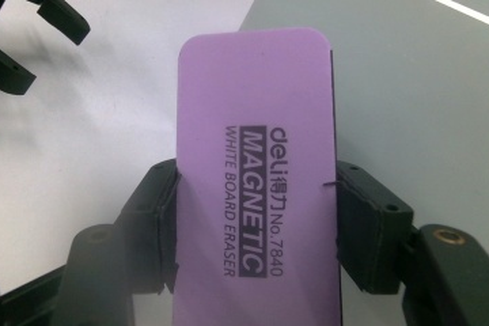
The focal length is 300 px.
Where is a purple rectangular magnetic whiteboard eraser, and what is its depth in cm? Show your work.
Location: (257, 275)
Opposite edges: (182, 177), (334, 177)
Apparent span = 334 - 182 = 152 px
True span ≈ 4.0 cm
Distance = focal length · true span / apparent span = 300 · 4.0 / 152 = 7.9 cm
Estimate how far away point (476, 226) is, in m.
0.105
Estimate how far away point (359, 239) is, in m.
0.070
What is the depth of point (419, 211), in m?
0.119
